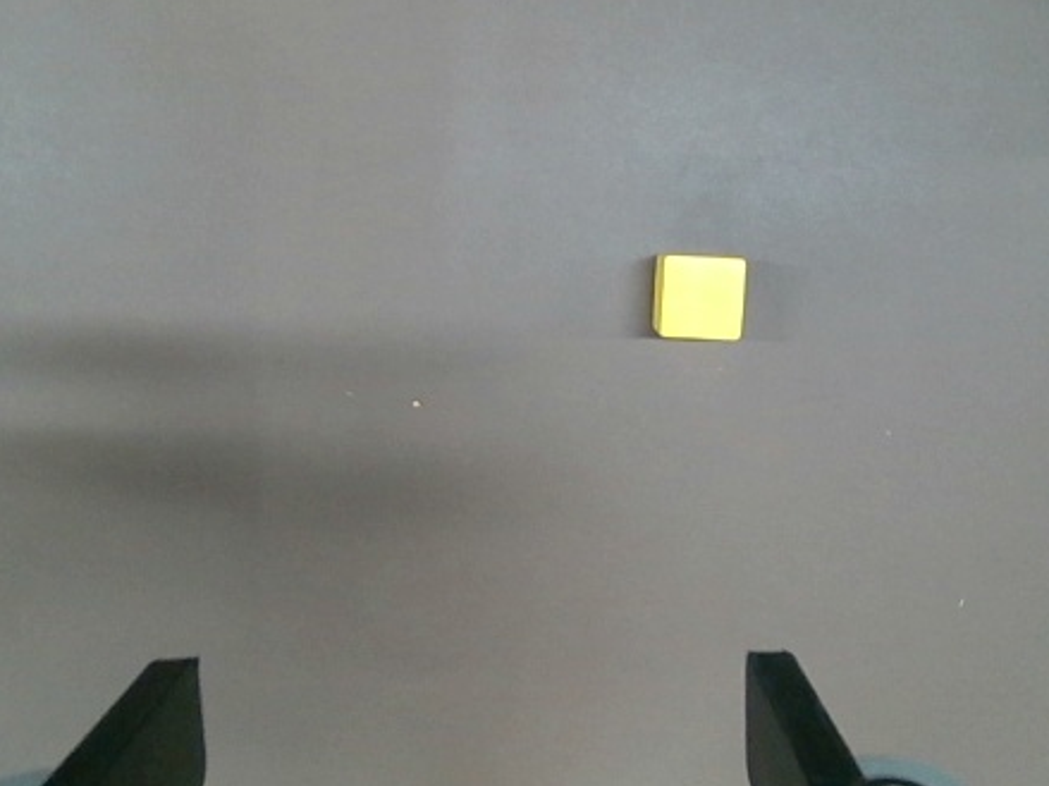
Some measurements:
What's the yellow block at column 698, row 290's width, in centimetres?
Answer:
5.3 centimetres
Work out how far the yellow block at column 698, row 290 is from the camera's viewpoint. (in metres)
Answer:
0.558 metres
